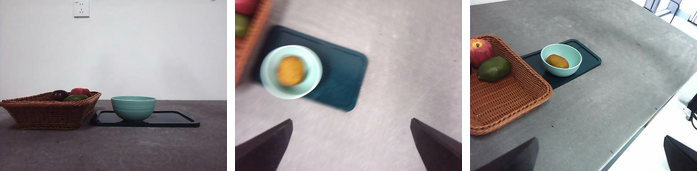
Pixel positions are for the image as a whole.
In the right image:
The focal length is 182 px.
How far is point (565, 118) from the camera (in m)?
0.481
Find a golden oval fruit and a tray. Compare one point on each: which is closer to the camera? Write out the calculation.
Golden oval fruit: at (557, 60), depth ≈ 54.3 cm
Tray: at (587, 60), depth ≈ 65.2 cm
Compare the depths: 54.3 < 65.2
Closer to the camera: golden oval fruit
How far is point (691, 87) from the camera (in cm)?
68.7
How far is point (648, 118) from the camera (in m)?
0.545
